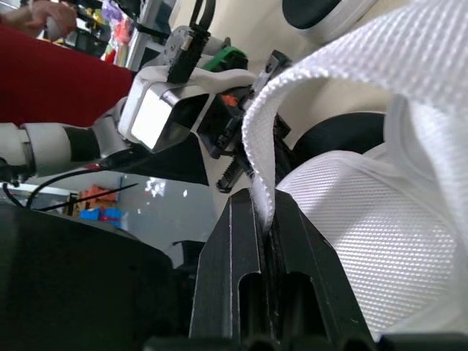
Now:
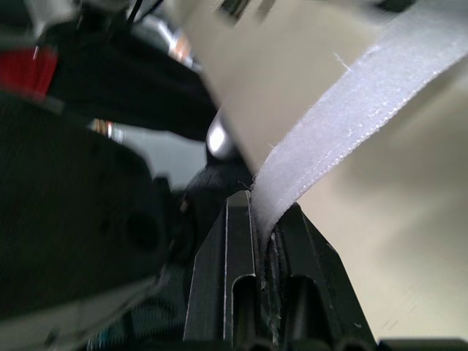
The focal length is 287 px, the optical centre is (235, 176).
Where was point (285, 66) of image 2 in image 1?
hidden
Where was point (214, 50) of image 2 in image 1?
[217, 197]
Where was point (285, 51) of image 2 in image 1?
hidden
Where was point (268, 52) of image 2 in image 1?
hidden
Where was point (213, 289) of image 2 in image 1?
on the gripper
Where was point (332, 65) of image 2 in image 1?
hidden
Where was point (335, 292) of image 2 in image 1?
on the gripper
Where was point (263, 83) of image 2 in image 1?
hidden
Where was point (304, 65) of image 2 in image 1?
hidden
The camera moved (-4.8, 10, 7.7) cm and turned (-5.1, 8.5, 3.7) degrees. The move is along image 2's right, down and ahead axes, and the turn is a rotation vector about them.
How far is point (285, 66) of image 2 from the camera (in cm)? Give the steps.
Match in image 1: hidden, so can't triangulate
Estimated depth ≈ 17.4 cm
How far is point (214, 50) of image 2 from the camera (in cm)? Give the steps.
Match in image 1: (217, 197)
Lens distortion: small
Corrected for the turn = (217, 197) rotated by (5.1, -8.5, -3.7) degrees = (174, 174)
Parallax in y = 174 - 50 = 124 px
Pixels from centre = 174 - 176 = -2 px
Depth = (focal length * move down - pixels from centre * move ahead) / parallax = (287 * 10 - (-2) * 7.7) / 124 = (2870 - (-15.4)) / 124 = 2885.4 / 124 = 23.3 cm
